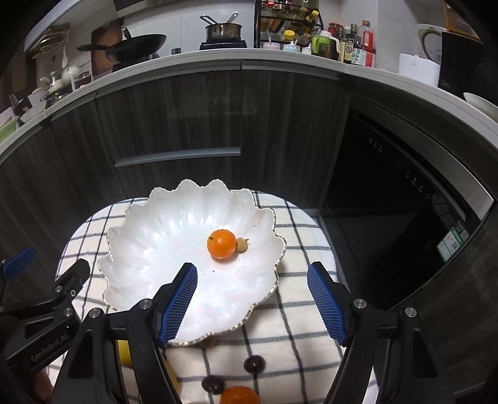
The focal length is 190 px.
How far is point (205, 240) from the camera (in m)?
0.335
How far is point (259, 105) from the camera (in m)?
0.606
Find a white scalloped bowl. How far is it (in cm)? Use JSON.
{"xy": [174, 249], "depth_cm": 32.1}
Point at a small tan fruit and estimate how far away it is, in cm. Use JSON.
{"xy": [242, 244], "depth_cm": 30.7}
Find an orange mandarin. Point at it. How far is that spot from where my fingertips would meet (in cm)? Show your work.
Where the fingertips would meet: pixel (253, 266), depth ≈ 12.9 cm
Orange mandarin: pixel (222, 243), depth ≈ 28.4 cm
Forward = object depth - fingertip depth = 28.4 - 12.9 = 15.5 cm
Right of the fingertips ≈ -4.6 cm
Down from the fingertips ≈ 0.8 cm
Total distance = √(forward² + right² + down²) = √(15.5² + (-4.6)² + 0.8²) = 16.2 cm
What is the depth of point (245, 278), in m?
0.279
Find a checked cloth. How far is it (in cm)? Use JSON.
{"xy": [296, 342], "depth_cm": 21.7}
